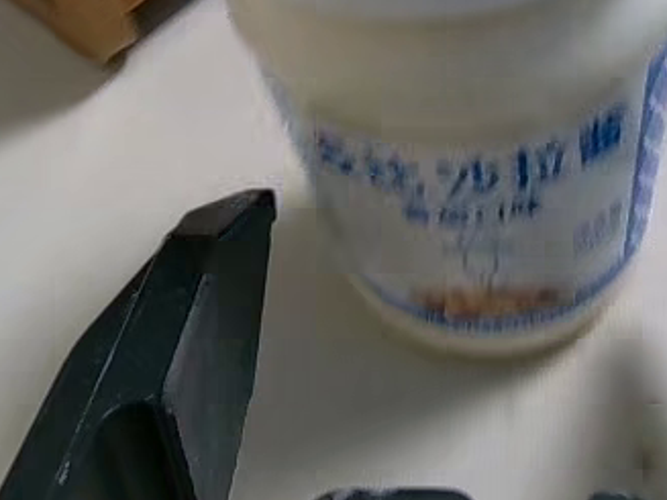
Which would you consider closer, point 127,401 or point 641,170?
point 127,401

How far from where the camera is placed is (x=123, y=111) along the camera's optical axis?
0.182 meters

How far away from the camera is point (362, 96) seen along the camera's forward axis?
8.3cm

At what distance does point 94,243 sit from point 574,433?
0.097 meters

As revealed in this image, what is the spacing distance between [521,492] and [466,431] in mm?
12

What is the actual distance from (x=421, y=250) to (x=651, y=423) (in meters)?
0.048

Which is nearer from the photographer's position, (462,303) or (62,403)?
(62,403)

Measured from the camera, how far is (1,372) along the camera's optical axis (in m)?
0.152

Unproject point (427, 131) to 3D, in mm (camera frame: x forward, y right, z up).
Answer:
(84, 10, 13)

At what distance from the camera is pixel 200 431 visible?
80 mm

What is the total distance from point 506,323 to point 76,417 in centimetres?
6.5

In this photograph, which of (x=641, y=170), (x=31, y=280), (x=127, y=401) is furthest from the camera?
(x=31, y=280)

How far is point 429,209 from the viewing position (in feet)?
0.317

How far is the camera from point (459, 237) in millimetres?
100

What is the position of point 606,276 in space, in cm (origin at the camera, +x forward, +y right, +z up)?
(11.6, 4.1, -0.4)

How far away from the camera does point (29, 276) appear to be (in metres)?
0.162

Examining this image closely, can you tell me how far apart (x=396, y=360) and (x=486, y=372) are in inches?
0.59

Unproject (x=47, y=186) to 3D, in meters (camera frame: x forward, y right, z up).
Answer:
(0.174, -0.058, 0.013)

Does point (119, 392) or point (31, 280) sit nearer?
point (119, 392)

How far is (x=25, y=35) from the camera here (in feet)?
0.665

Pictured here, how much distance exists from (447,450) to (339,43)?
0.072 m

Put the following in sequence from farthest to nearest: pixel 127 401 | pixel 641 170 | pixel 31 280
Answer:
pixel 31 280 → pixel 641 170 → pixel 127 401

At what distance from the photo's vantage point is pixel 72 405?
72 millimetres
